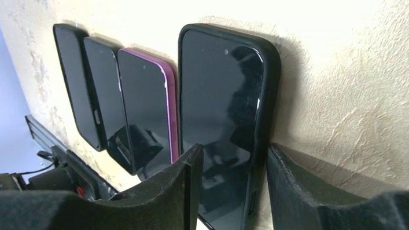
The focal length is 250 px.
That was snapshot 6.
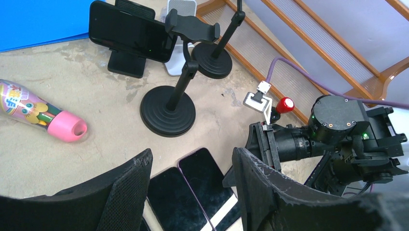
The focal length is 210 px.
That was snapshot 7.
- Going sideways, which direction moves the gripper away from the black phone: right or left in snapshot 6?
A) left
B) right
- B
